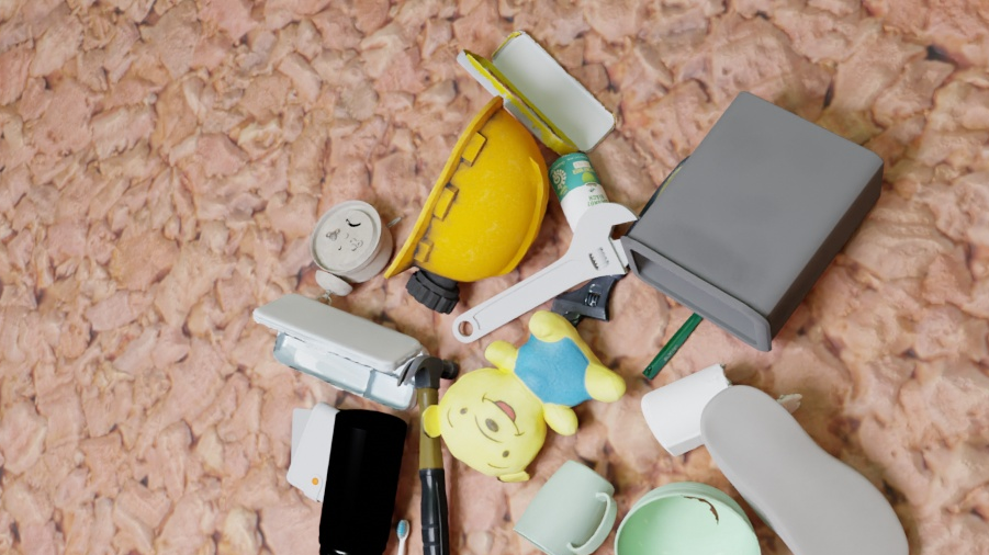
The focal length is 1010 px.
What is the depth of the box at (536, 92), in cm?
127.4
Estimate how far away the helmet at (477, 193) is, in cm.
120.7
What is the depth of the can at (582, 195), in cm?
122.0
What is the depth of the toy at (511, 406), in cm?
118.0
